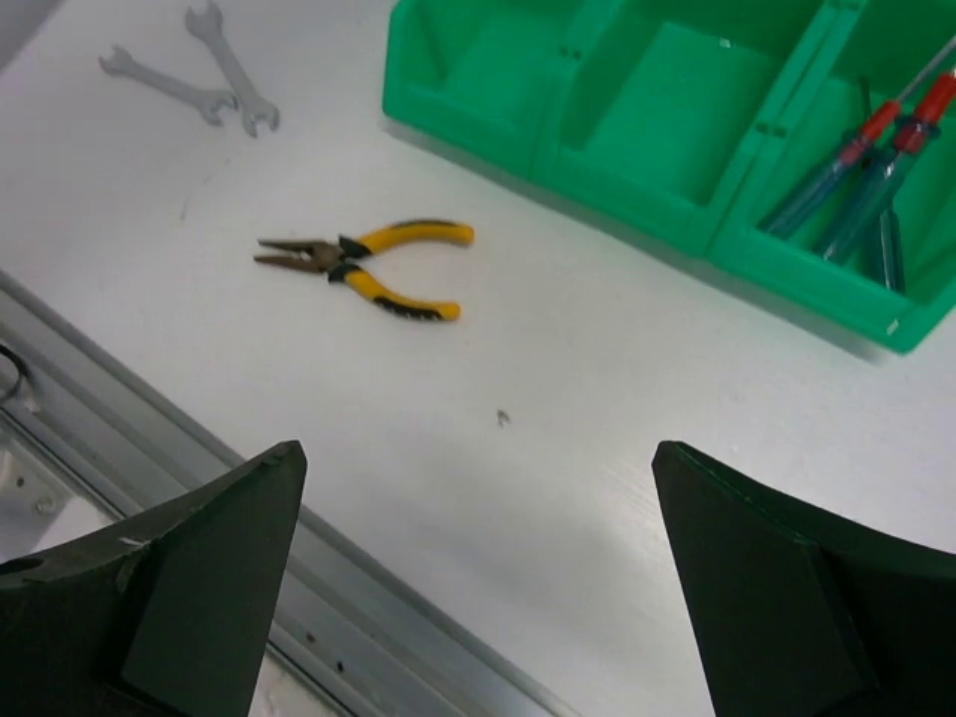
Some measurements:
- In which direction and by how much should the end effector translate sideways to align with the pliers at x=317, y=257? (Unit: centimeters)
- Approximately 11.3 cm to the left.
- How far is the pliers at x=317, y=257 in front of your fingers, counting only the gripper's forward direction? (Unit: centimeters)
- Approx. 24.6 cm.
